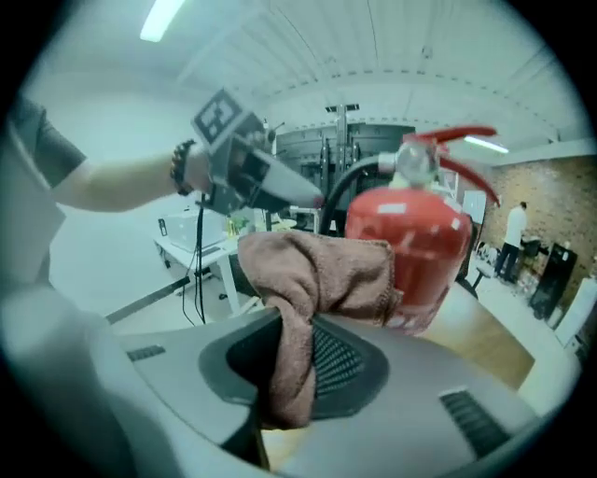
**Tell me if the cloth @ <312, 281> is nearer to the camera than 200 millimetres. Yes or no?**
Yes.

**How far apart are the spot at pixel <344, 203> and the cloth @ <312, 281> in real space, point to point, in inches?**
About 41.0 inches.

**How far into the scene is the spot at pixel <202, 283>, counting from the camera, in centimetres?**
About 168.0 centimetres.

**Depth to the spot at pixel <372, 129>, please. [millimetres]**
About 838 millimetres.

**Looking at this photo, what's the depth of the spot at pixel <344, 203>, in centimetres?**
About 103.9 centimetres.

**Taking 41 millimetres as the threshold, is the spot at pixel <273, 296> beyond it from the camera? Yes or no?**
Yes.

